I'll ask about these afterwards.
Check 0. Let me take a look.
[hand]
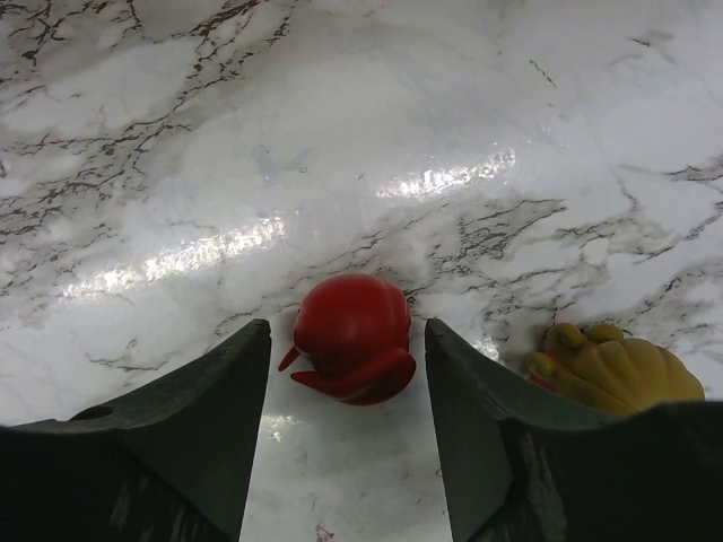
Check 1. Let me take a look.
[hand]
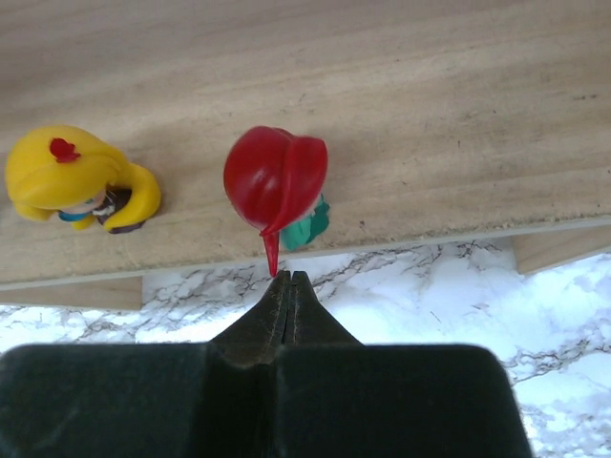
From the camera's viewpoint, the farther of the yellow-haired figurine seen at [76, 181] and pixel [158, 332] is pixel [158, 332].
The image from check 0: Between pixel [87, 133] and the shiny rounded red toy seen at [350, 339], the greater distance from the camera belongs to pixel [87, 133].
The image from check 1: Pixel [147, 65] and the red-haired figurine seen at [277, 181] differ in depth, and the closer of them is the red-haired figurine seen at [277, 181].
